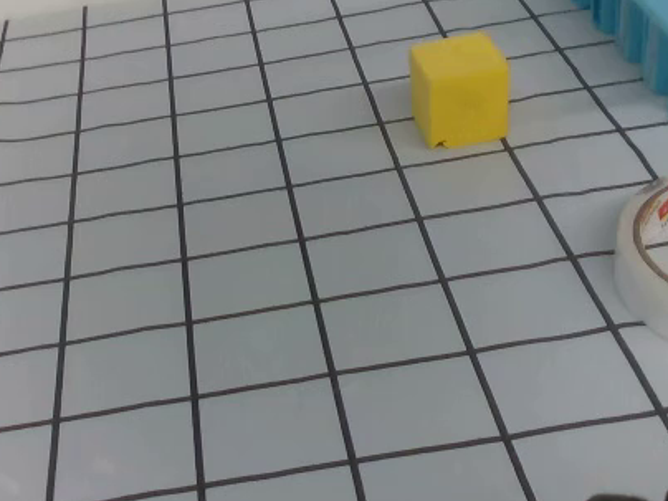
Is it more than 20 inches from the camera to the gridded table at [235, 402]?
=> no
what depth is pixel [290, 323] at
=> 15.2 inches
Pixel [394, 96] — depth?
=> 20.7 inches
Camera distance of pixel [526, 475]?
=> 12.5 inches
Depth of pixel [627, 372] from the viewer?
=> 13.8 inches
